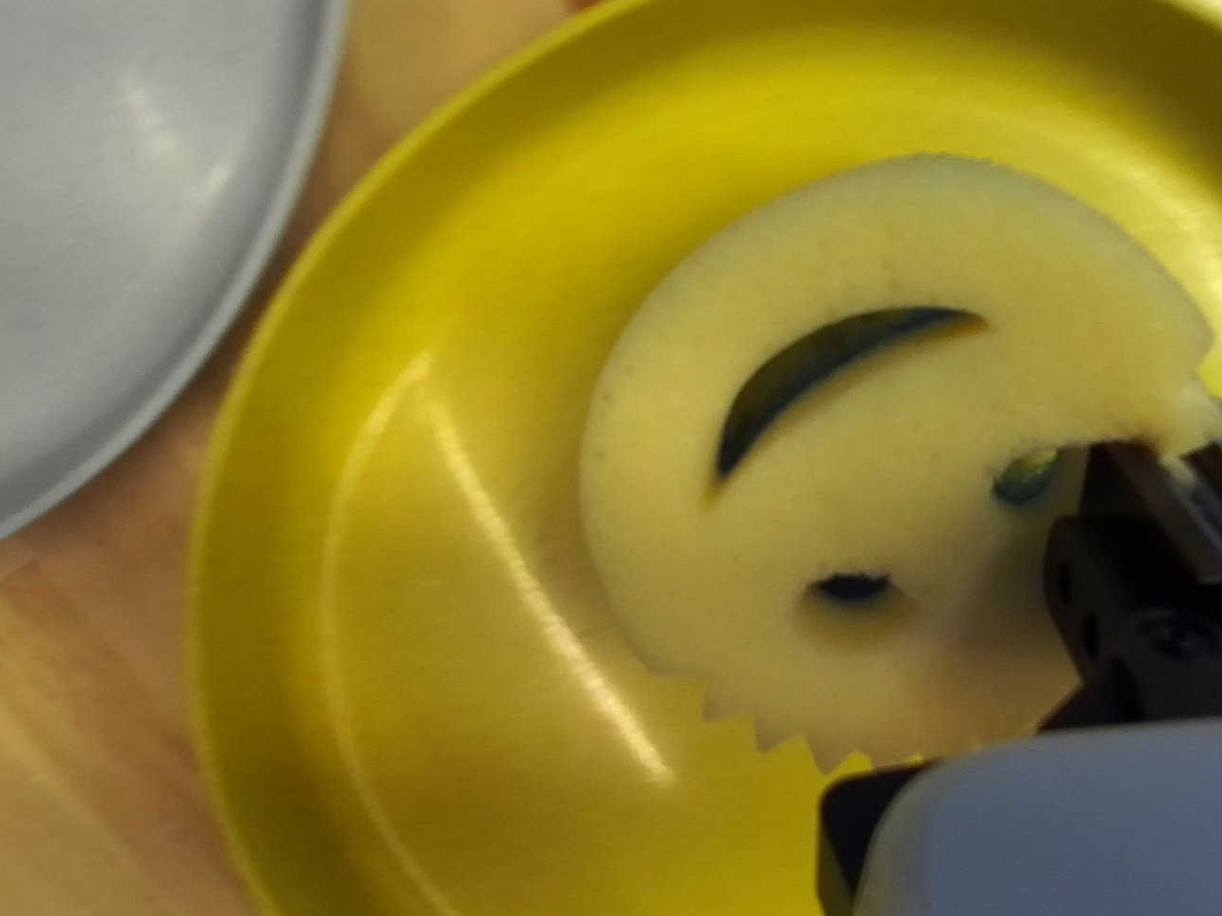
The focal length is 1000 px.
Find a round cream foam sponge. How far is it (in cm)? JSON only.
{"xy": [900, 404], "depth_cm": 14.5}
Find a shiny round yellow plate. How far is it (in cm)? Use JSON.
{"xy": [392, 764], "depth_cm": 20.9}
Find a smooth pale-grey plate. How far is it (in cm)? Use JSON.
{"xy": [11, 236], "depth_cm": 17.6}
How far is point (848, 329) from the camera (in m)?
0.146
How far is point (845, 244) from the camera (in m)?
0.137
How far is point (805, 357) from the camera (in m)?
0.148
